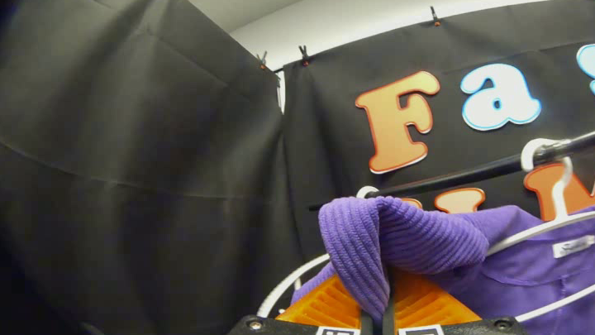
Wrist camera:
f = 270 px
Operator: Roughly how far is the surface at (211, 83) from the surface at (474, 51) in the actual scene? In cm, please. Number only.
Robot: 84.3
Operator: closer one? the surface at (435, 2) / the surface at (423, 50)
Robot: surface at (423, 50)
Operator: The surface at (305, 55) and the surface at (211, 83): which of them is farther from the lens?
Robot: surface at (305, 55)
Operator: Which is farther away in this picture, the surface at (474, 51) or the surface at (304, 20)?
Robot: surface at (304, 20)
Operator: Depth reading at the surface at (196, 119)? In cm, please. Number only.
Robot: 69.5
